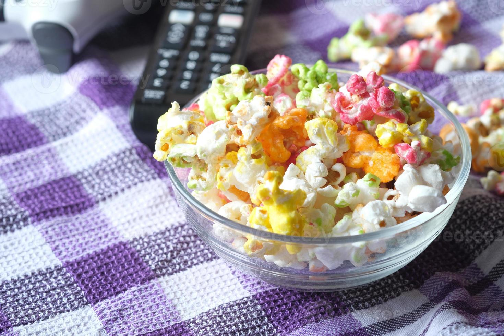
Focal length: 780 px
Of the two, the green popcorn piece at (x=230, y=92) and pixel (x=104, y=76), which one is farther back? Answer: That's pixel (x=104, y=76).
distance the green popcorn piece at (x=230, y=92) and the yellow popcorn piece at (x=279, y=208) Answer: Straight line: 6.8 cm.
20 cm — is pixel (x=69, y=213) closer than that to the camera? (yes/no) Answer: No
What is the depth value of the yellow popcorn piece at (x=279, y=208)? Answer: Its depth is about 30.1 cm.
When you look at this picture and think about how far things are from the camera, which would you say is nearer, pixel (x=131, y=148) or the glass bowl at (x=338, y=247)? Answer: That would be the glass bowl at (x=338, y=247).
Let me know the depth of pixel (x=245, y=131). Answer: That's 31.6 cm.
